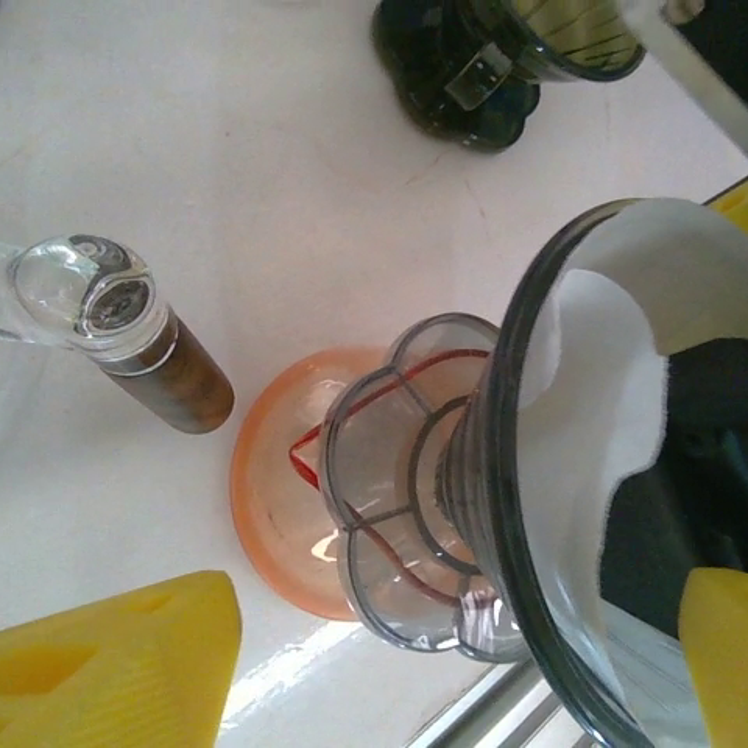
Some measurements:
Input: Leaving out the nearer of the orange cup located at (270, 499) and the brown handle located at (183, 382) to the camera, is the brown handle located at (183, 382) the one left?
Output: no
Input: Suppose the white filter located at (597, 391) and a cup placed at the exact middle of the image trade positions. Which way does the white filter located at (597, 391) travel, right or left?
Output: left
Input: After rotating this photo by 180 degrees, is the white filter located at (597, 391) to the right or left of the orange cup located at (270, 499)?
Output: left
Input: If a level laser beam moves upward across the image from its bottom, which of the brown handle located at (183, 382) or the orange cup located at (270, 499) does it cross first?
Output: the orange cup
